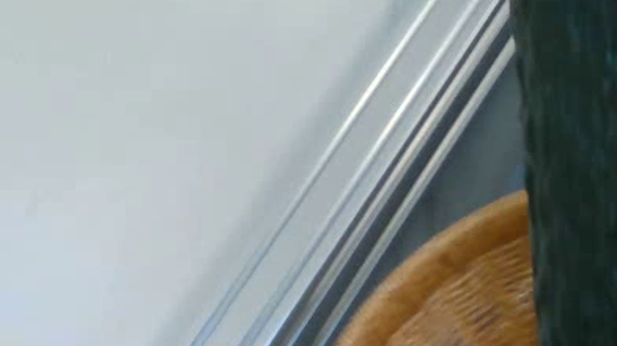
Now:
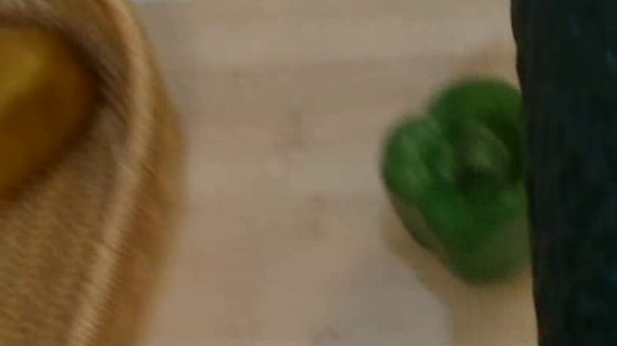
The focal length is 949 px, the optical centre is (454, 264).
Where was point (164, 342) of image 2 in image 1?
out of view
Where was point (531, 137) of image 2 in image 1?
moved
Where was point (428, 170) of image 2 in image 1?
out of view
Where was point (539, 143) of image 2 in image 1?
moved
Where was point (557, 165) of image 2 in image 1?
moved
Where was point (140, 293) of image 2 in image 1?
out of view
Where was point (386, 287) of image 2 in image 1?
out of view
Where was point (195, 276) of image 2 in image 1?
out of view
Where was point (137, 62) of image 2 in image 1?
out of view
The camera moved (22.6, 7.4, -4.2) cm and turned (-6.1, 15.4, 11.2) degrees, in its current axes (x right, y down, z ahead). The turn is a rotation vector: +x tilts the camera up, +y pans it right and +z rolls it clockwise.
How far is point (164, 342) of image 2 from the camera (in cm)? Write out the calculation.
In image 1: out of view, so can't triangulate
Depth by eye ≈ 43.6 cm
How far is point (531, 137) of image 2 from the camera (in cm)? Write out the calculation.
In image 1: it moved, so can't triangulate
Depth by eye ≈ 14.7 cm
